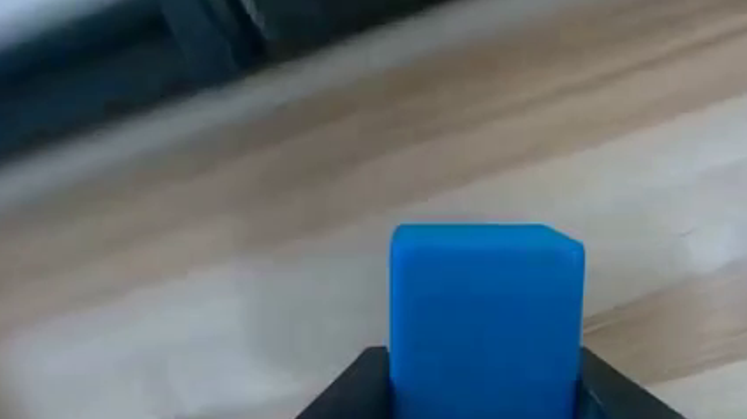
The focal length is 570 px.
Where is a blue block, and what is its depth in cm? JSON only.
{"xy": [487, 381], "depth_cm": 8.6}
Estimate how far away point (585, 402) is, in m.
0.084
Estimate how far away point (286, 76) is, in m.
0.128
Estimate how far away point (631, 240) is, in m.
0.127
